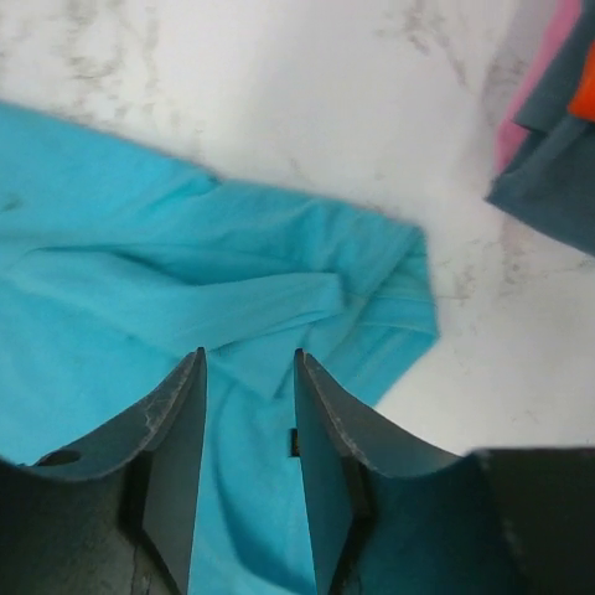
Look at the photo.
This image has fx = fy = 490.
- The teal cloth at pixel (50, 259) is on the left or the right of the end effector? Return JSON.
- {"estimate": "left"}
- How far does the arm still need to advance before the fingertips are even with the teal cloth at pixel (50, 259)? [centimeters] Return JSON.
- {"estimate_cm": 11.2}
